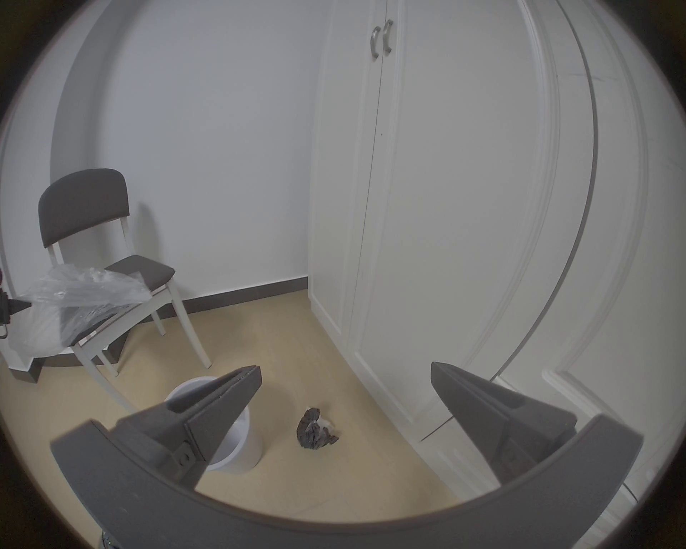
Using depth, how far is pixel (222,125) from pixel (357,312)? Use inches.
Around 37.1 in, point to point.
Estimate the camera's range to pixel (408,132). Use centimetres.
Roughly 28.2 cm.
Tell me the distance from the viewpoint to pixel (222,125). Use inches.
Approximately 22.2 in.
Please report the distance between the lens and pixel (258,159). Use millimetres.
Around 718 mm.
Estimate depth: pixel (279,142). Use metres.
About 0.722 m from the camera.
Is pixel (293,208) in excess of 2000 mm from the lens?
no
